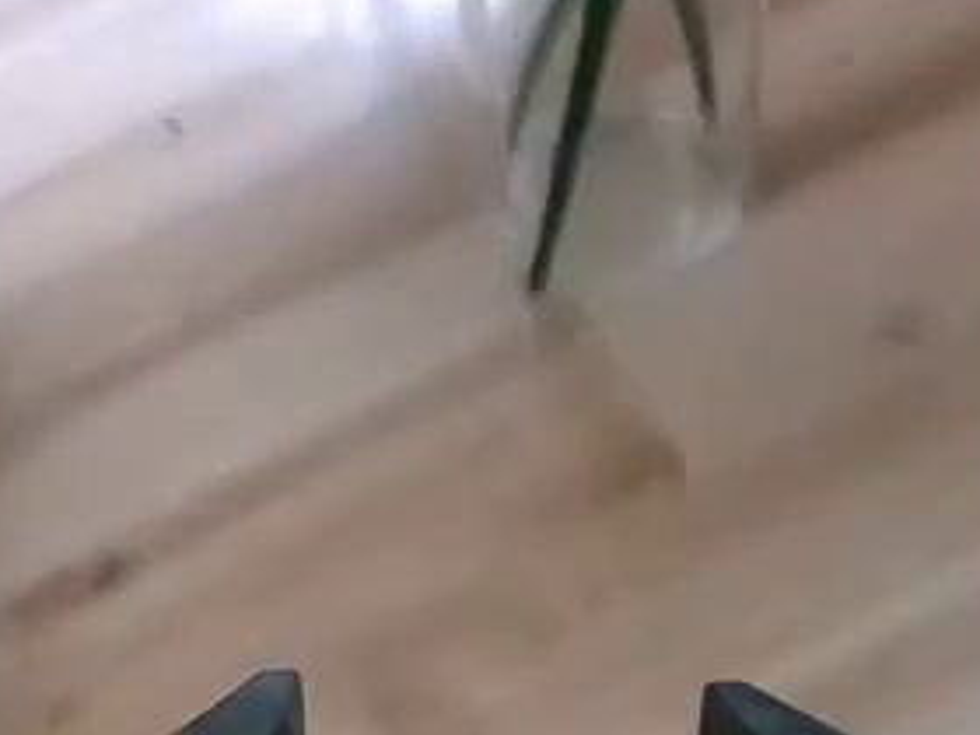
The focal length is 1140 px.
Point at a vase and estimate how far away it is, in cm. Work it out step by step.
Location: (621, 208)
Edge pixels: (481, 94), (757, 94)
Size in pixels = 757 − 481 = 276 px
Actual size ≈ 6.1 cm
Distance = focal length × actual size / size in pixels = 1140 × 6.1 / 276 = 25.2 cm
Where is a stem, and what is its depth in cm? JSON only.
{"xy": [551, 236], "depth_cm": 23.9}
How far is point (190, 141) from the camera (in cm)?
26.8
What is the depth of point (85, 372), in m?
0.245
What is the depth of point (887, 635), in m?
0.194
